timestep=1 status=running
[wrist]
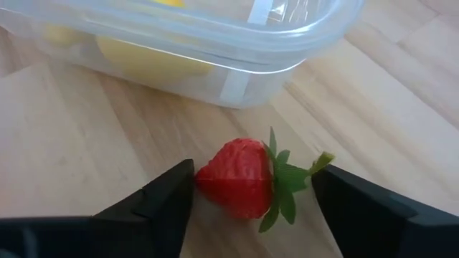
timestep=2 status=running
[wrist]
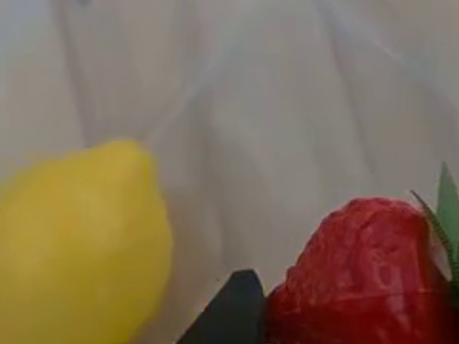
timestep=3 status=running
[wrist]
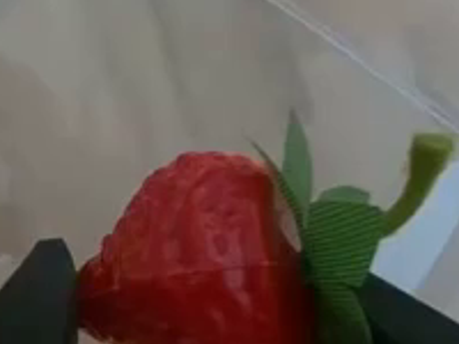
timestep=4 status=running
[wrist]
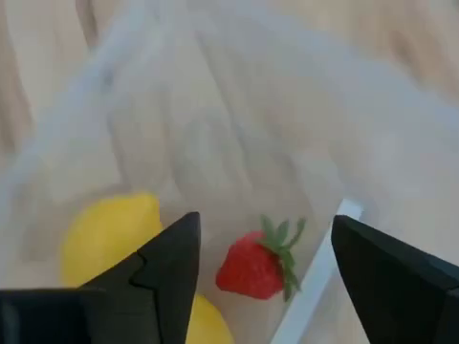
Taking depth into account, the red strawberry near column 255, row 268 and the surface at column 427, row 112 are 0.136 metres apart.
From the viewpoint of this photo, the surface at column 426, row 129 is 0.179 metres away.
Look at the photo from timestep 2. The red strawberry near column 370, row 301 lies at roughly 0.087 metres from the camera.
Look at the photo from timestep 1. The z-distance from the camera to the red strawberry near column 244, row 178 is 0.082 metres.
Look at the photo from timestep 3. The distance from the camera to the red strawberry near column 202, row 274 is 0.090 metres.
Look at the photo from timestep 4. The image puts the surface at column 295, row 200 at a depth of 0.173 metres.
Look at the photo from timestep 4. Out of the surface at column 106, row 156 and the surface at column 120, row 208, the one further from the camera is the surface at column 106, row 156.
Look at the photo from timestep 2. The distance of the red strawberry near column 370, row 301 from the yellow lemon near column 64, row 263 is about 0.062 metres.
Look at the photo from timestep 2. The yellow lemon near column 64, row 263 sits 0.121 metres from the camera.
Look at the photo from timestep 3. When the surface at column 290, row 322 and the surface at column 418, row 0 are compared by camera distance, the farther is the surface at column 418, row 0.
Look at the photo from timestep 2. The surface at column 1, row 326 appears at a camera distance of 0.119 metres.
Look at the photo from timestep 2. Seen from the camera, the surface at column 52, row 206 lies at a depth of 0.124 metres.
